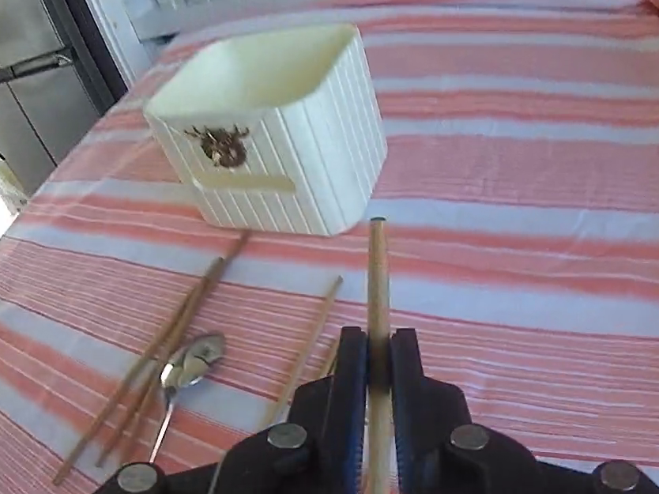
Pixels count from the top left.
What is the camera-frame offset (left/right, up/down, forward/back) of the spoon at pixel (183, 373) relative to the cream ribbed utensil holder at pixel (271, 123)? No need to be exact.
65 millimeters left, then 171 millimeters down, then 4 millimeters back
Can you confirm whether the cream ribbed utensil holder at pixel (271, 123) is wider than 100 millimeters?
yep
